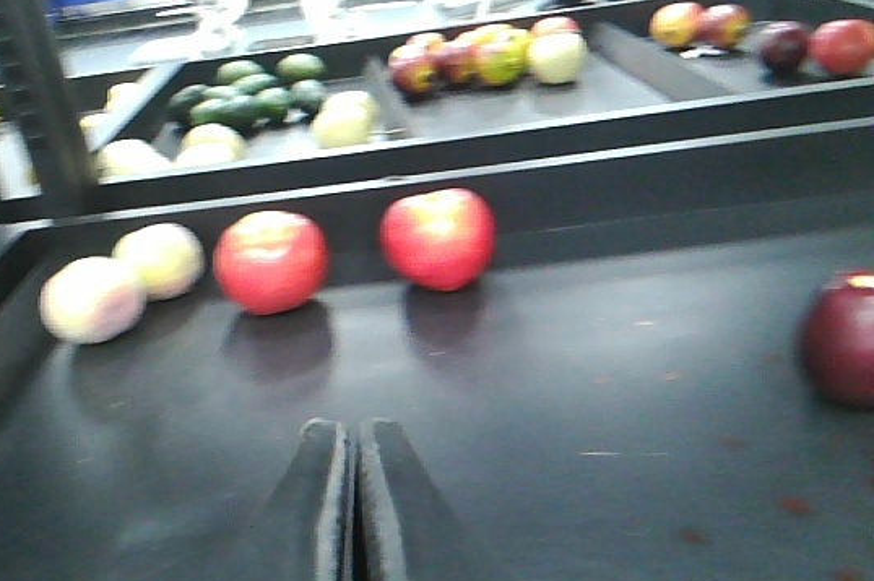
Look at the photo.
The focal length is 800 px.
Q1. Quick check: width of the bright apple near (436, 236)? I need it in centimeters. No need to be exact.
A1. 10 cm

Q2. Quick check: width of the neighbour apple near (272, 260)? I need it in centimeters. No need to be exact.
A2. 11 cm

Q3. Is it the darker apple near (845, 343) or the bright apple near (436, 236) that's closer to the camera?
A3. the darker apple

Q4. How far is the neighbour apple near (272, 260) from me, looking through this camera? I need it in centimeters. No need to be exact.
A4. 71 cm

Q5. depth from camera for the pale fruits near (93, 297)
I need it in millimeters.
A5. 713 mm

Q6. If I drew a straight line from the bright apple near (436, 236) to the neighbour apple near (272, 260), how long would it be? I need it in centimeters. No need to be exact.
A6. 15 cm

